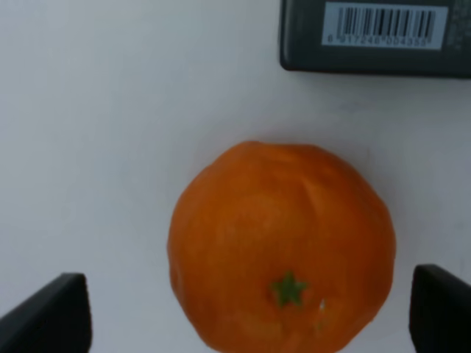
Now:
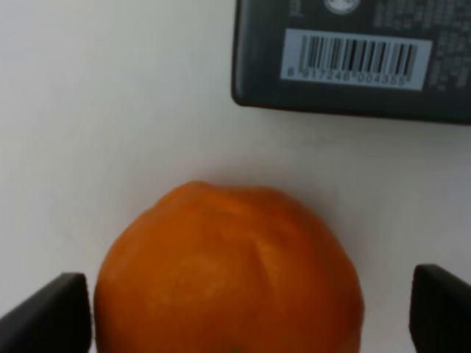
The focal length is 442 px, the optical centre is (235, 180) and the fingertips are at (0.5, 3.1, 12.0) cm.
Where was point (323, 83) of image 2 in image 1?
[357, 47]
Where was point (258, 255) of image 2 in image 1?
[307, 192]
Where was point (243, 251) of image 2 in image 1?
[294, 190]
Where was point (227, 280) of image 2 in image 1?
[282, 212]
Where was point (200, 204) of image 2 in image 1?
[256, 156]
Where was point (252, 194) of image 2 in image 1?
[299, 148]
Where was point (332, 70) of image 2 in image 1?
[365, 35]
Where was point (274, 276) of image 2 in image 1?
[321, 209]
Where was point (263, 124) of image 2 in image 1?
[305, 90]
